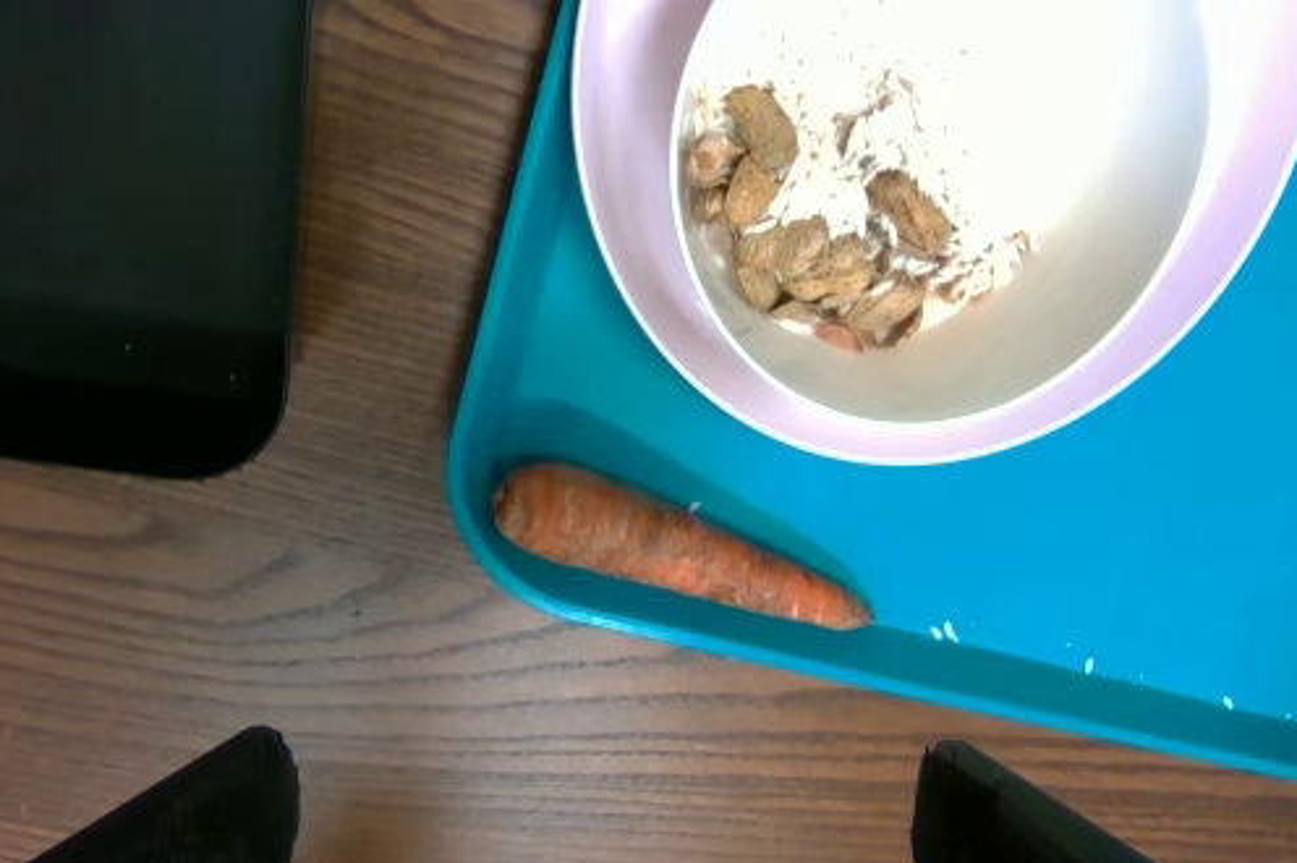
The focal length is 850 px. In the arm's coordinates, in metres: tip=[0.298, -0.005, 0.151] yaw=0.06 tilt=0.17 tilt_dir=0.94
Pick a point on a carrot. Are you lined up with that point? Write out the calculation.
Carrot: pixel (581, 521)
Spot straight below the gripper: (548, 413)
Error right in the image ≈ 0.008 m
Error up in the image ≈ -0.023 m
Image right, in the arm's axes = (cos(yaw), sin(yaw)) = (cos(0.06), sin(0.06)) = (0.998, 0.060)
Image up, in the arm's axes = (-sin(yaw), cos(yaw)) = (-0.060, 0.998)
Move = error right · image right + error up · image up = 0.008 · (0.998, 0.060) + (-0.023) · (-0.060, 0.998) = (0.009, -0.022) m
Target = tip + move = (0.298, -0.005) + (0.009, -0.022) = (0.307, -0.027) m
Distance to move = √(0.009² + (-0.022)²) = 0.024 m
Lined up (within 0.02 m)? 0.024 ≥ 0.02, so no
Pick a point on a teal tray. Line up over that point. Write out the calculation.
Teal tray: pixel (1172, 566)
Spot straight below the gripper: (548, 413)
Error right in the image ≈ 0.208 m
Error up in the image ≈ -0.057 m
Image right, in the arm's axes = (cos(yaw), sin(yaw)) = (cos(0.06), sin(0.06)) = (0.998, 0.060)
Image up, in the arm's axes = (-sin(yaw), cos(yaw)) = (-0.060, 0.998)
Move = error right · image right + error up · image up = 0.208 · (0.998, 0.060) + (-0.057) · (-0.060, 0.998) = (0.211, -0.044) m
Target = tip + move = (0.298, -0.005) + (0.211, -0.044) = (0.509, -0.049) m
Distance to move = √(0.211² + (-0.044)²) = 0.216 m
Lined up before moving (within 0.02 m)? 0.216 ≥ 0.02, so no
